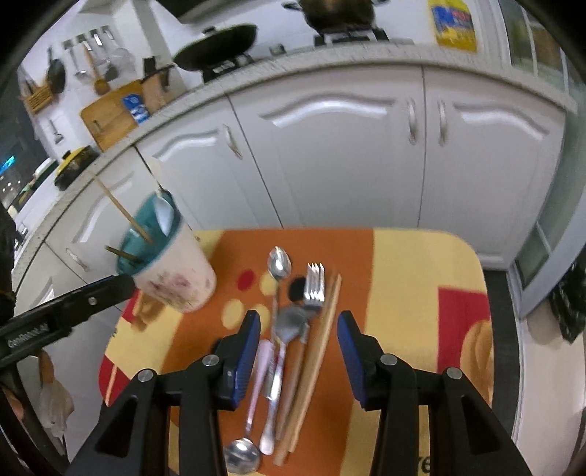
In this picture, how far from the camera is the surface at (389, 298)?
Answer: 0.241 m.
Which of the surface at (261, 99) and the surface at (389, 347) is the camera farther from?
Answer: The surface at (261, 99).
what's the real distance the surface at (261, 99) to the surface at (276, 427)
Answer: 0.597 m.
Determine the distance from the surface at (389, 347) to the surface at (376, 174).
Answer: 0.448 m.
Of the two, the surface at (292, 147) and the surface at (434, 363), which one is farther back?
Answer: The surface at (292, 147).
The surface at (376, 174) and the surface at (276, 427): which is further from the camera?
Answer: The surface at (376, 174).
